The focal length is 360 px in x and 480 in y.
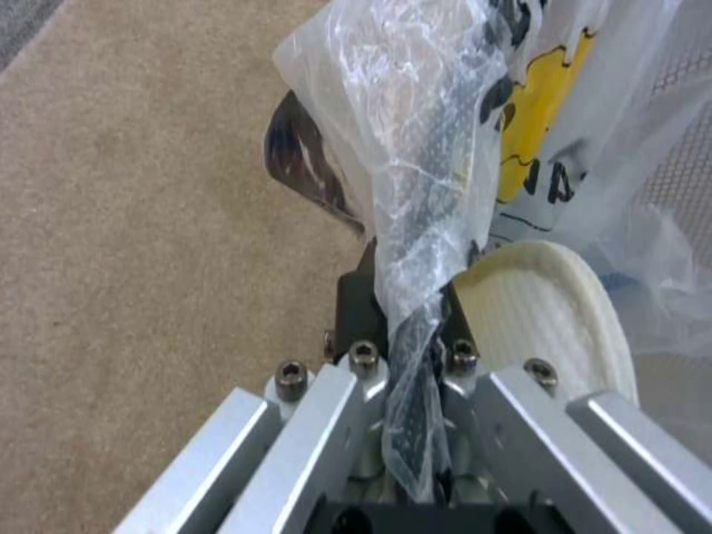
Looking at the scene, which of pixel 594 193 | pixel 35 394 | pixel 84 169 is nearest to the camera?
pixel 594 193

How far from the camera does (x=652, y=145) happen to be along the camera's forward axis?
6.38 inches

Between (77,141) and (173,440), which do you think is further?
(77,141)

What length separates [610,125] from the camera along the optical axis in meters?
0.153

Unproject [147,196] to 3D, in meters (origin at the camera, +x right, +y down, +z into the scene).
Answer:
(-0.223, -0.058, 0.387)

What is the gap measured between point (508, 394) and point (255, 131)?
1.346 ft

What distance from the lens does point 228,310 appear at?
377 millimetres

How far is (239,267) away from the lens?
1.280ft

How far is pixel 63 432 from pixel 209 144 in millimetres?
256

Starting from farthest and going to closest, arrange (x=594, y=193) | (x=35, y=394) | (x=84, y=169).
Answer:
(x=84, y=169)
(x=35, y=394)
(x=594, y=193)

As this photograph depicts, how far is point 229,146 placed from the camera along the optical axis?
0.422 meters

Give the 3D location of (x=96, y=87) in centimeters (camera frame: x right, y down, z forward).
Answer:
(-29.2, -15.3, 40.4)

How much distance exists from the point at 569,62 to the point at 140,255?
1.270 ft

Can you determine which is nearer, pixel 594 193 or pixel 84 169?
pixel 594 193

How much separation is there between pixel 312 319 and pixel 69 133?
30.2cm

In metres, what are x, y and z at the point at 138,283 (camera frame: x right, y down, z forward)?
(-0.220, 0.012, 0.364)

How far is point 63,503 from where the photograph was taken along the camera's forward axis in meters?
0.308

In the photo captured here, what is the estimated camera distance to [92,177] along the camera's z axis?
0.379 metres

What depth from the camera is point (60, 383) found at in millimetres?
329

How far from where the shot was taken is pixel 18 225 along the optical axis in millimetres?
353

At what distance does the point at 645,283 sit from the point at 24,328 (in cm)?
48.9

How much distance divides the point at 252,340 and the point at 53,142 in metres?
0.265
